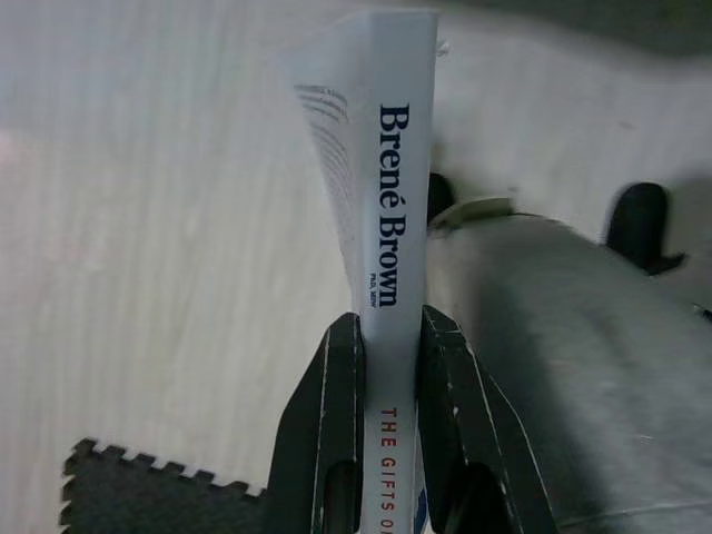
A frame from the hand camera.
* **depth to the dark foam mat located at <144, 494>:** 87.2 cm.
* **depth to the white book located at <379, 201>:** 7.8 cm.
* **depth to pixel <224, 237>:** 71.9 cm.
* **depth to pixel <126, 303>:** 78.7 cm.
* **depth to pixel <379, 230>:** 8.1 cm.
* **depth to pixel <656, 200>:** 57.7 cm.
